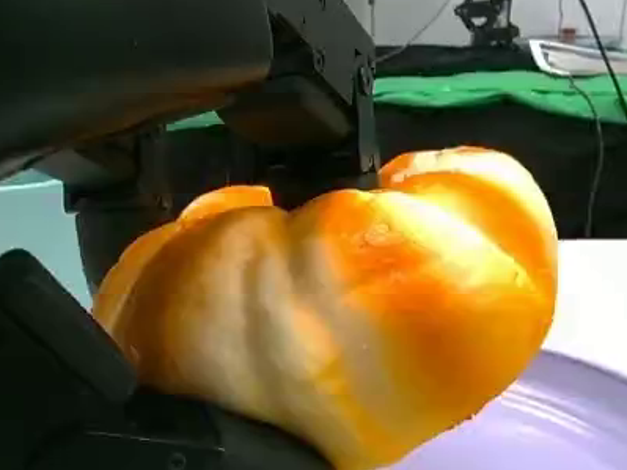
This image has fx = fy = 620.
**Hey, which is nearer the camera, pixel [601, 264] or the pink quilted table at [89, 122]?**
Not visible

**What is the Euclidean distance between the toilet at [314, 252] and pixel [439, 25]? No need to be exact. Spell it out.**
Not in this picture

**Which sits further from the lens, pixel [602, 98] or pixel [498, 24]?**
Pixel [498, 24]

